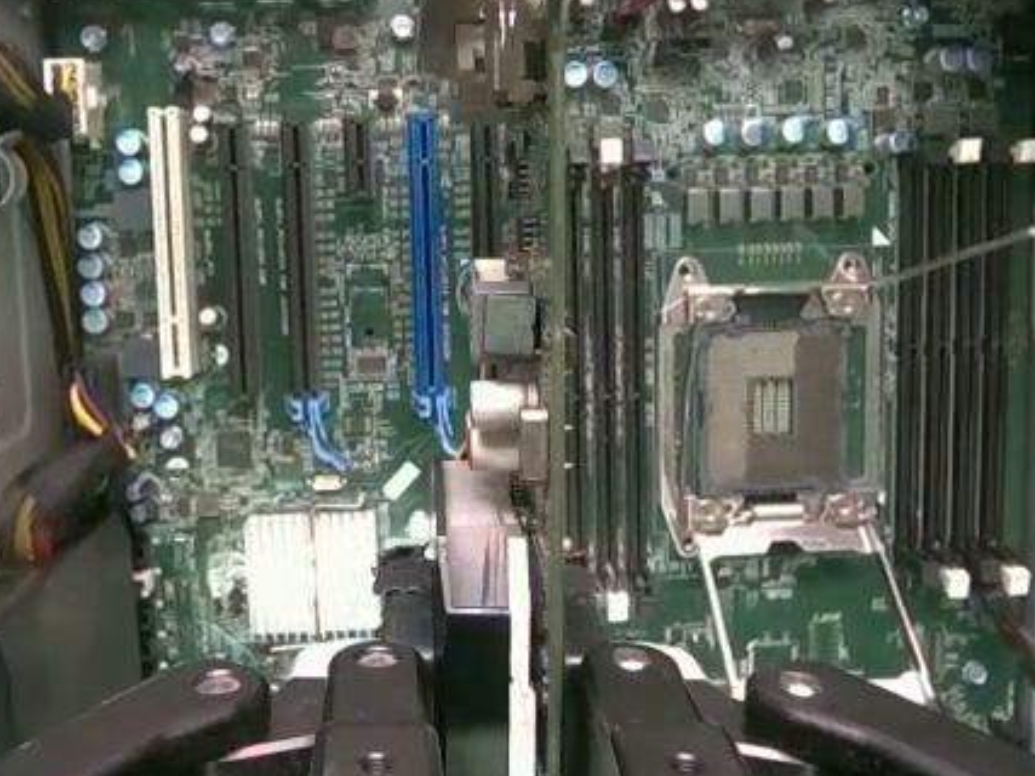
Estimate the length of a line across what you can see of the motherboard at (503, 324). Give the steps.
Real size ≈ 31.8 cm
Edge pixels: (87, 335), (1023, 312)
Apparent size = √((1023 − 87)² + (335 − 312)²) = 936 px
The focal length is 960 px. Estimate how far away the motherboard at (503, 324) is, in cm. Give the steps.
Distance from the camera = focal length × real size / apparent size = 960 × 31.8 / 936 = 32.6 cm
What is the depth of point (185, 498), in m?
0.32
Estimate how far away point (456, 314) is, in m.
0.32
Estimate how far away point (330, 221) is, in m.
0.32
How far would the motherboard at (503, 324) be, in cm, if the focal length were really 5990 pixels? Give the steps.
Distance from the camera = focal length × real size / apparent size = 5990 × 31.8 / 936 = 203.5 cm
